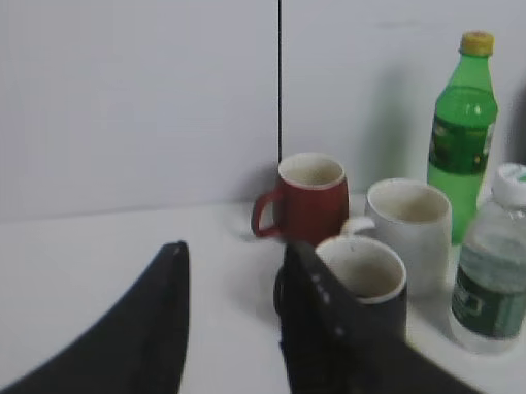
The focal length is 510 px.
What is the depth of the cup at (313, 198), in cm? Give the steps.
Physical size ≈ 9.1 cm
Edges: (270, 192), (347, 203)
Size in the image = √((347 − 270)² + (203 − 192)²) = 78 px
Distance = focal length × physical size ÷ size in the image = 510 × 9.1 ÷ 78 = 59.5 cm
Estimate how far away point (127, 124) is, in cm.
63.0
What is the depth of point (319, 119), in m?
0.651
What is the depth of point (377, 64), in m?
0.624
